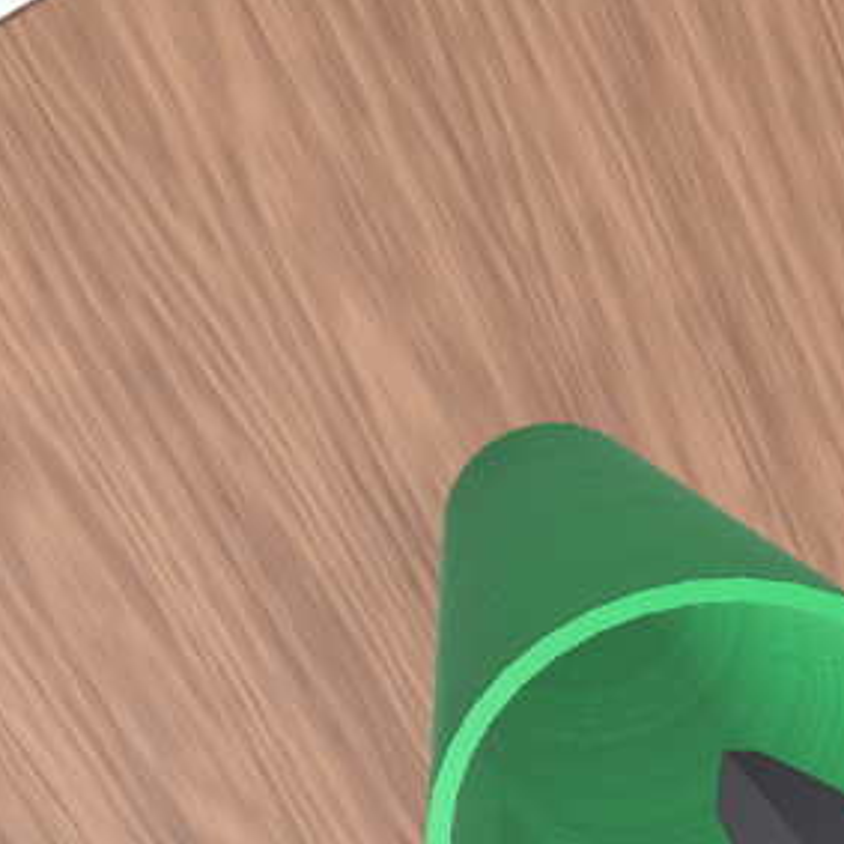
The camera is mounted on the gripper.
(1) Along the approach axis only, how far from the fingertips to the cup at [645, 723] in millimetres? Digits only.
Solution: 56
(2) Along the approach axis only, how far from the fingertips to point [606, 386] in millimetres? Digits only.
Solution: 102
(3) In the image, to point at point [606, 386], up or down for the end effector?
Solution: up
